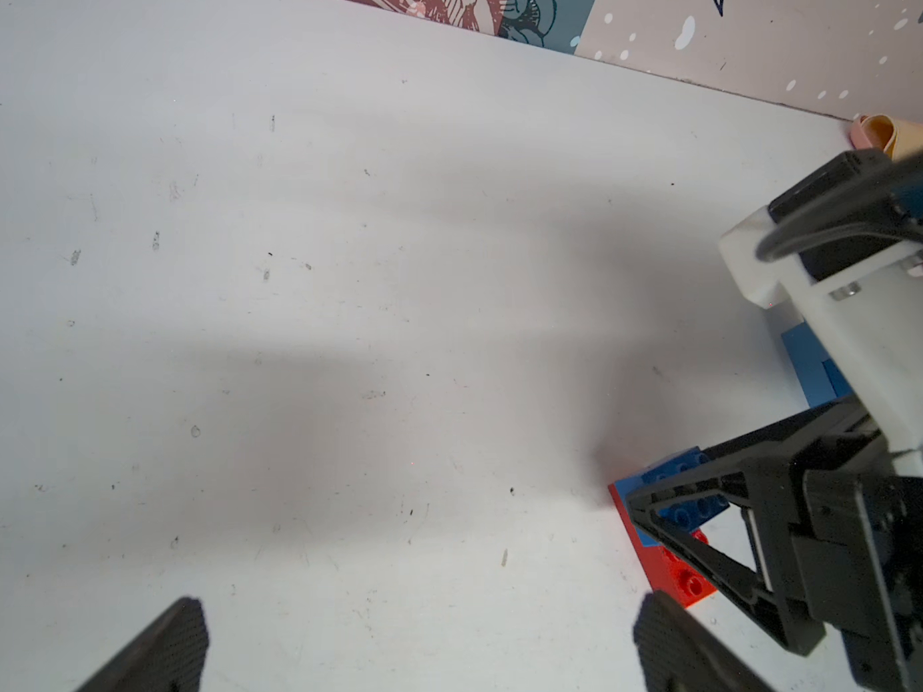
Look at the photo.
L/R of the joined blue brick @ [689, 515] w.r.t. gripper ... right
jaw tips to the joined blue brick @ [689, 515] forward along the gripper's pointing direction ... 103mm
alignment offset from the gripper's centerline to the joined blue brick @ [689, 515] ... 135mm right, 77mm down
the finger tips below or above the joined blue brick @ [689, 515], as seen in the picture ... below
